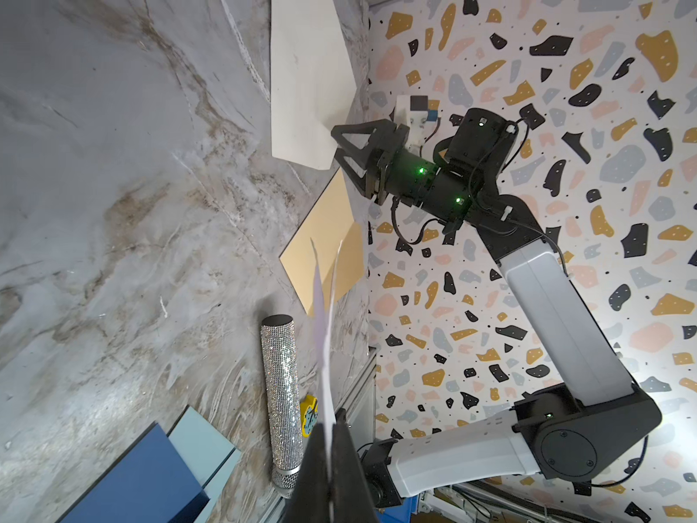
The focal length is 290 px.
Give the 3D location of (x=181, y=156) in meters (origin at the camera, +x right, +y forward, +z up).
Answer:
(-0.139, 0.239, 0.081)

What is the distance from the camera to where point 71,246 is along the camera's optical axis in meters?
0.17

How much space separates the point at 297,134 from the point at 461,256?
438mm

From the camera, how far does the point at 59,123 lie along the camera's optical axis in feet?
0.55

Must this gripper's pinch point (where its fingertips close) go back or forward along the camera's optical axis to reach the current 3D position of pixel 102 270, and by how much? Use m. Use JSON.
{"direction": "forward", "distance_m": 0.097}

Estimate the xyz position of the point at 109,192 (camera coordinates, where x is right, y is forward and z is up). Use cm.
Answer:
(-16.3, 19.2, 4.4)

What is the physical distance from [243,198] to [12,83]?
172 mm

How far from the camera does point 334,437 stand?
81 mm

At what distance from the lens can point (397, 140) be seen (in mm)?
374

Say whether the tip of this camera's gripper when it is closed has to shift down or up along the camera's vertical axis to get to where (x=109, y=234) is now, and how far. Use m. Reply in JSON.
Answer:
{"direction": "up", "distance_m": 0.071}

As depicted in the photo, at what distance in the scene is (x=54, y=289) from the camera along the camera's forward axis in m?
0.17

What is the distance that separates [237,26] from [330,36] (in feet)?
0.66

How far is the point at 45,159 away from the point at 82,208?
3.0 centimetres

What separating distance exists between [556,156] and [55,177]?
69.0 cm

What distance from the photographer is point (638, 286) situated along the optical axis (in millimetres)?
559

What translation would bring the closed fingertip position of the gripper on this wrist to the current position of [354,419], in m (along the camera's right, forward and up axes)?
(0.017, 0.560, -0.281)

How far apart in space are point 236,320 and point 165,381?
8.6 cm

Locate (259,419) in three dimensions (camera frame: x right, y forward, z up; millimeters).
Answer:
(-112, 353, -185)

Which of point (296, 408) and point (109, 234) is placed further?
point (296, 408)

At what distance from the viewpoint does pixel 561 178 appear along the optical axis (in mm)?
566

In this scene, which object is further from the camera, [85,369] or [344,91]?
[344,91]

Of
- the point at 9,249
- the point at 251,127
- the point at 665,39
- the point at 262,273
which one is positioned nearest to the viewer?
the point at 9,249

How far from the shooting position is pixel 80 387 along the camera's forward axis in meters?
0.18

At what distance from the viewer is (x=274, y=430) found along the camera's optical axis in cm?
35.4

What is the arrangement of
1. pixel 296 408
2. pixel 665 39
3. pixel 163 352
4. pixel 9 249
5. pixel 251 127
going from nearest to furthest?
pixel 9 249 → pixel 163 352 → pixel 251 127 → pixel 296 408 → pixel 665 39

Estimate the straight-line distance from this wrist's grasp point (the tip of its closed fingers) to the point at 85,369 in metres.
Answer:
0.20

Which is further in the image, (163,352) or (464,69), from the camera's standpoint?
(464,69)
